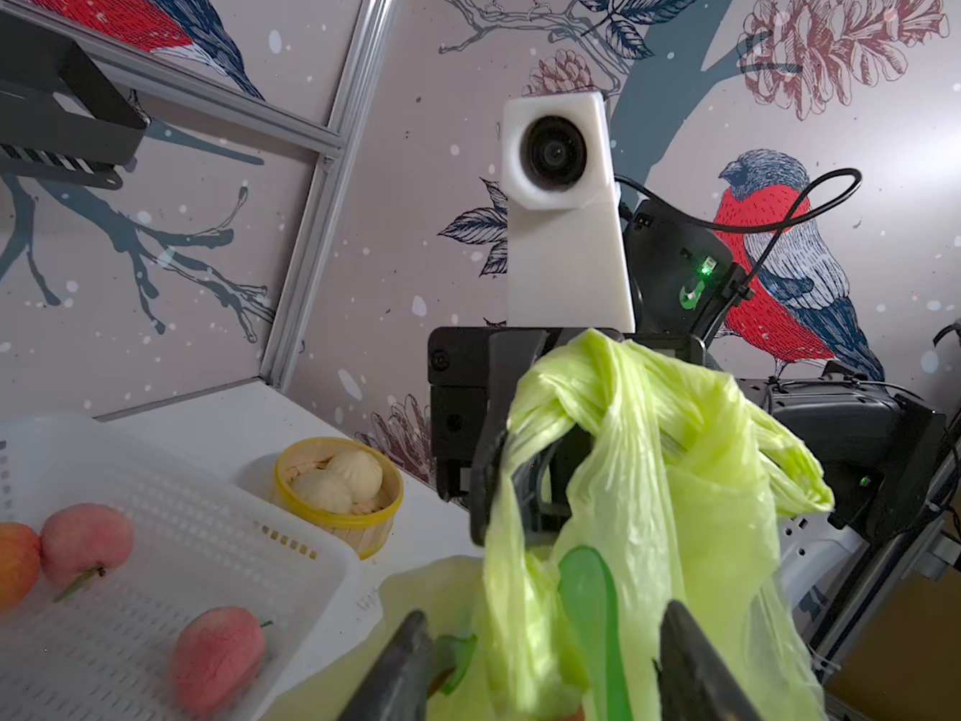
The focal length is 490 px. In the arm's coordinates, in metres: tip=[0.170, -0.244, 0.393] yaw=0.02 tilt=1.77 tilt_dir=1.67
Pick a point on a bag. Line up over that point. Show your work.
Bag: pixel (656, 498)
Spot straight below the gripper: (538, 627)
Gap right in the picture ≈ 0.019 m
Gap up in the picture ≈ 0.020 m
Picture right, in the arm's axes = (cos(yaw), sin(yaw)) = (cos(0.02), sin(0.02)) = (1.000, 0.020)
Picture up, in the arm's axes = (-sin(yaw), cos(yaw)) = (-0.020, 1.000)
Move = gap right · picture right + gap up · picture up = 0.019 · (1.000, 0.020) + 0.020 · (-0.020, 1.000) = (0.019, 0.020) m
New position = tip + move = (0.170, -0.244) + (0.019, 0.020) = (0.189, -0.224) m
Distance to move = √(0.019² + 0.020²) = 0.028 m
Lined up before moving (within 0.02 m)? 0.028 ≥ 0.02, so no
